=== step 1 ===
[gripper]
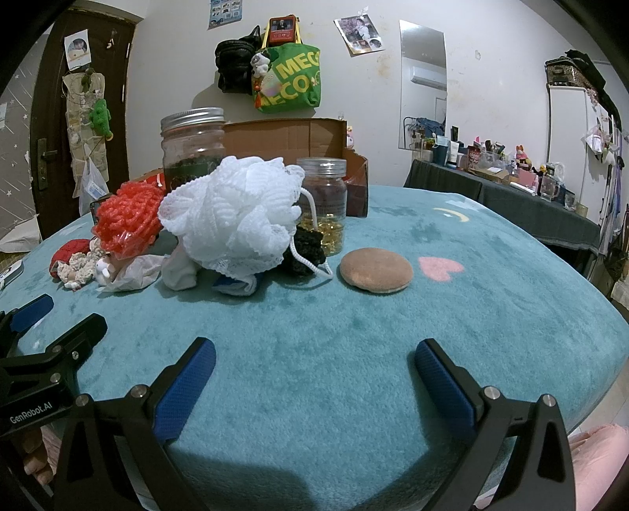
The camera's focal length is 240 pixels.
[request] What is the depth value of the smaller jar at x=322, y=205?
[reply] 180 mm.
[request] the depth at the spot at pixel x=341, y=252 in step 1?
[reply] 204 mm.
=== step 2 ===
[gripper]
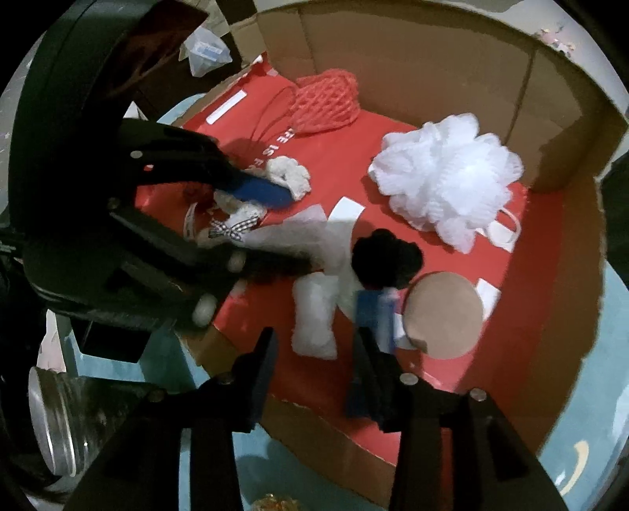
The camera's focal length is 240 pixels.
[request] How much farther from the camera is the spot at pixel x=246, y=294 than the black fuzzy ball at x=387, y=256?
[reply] 39 mm.
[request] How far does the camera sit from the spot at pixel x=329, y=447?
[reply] 100 mm.
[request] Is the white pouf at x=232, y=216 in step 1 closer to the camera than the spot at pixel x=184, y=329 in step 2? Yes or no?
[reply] No.
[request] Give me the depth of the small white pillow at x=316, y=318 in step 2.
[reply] 131 mm.
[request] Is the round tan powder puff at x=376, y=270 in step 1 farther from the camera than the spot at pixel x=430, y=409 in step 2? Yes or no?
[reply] Yes.
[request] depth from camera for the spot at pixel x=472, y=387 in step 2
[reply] 111 mm.
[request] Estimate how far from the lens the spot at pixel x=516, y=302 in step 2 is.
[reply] 119 mm.
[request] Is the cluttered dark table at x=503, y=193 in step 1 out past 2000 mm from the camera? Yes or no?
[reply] No.
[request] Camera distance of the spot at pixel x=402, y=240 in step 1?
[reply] 232 mm.
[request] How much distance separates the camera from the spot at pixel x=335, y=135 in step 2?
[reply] 207 mm.
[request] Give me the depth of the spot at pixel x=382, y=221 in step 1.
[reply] 278 mm.
